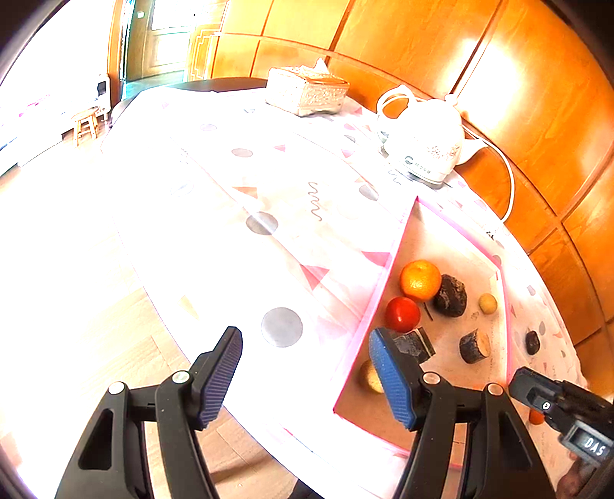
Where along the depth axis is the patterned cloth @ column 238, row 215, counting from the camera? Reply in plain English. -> 21.5 centimeters, roughly.
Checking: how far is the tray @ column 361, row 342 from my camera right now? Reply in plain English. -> About 14.2 centimeters.
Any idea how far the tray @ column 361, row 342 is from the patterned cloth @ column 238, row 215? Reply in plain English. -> They're about 15.7 centimeters apart.
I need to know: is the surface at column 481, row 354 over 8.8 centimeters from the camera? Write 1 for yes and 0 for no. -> 1
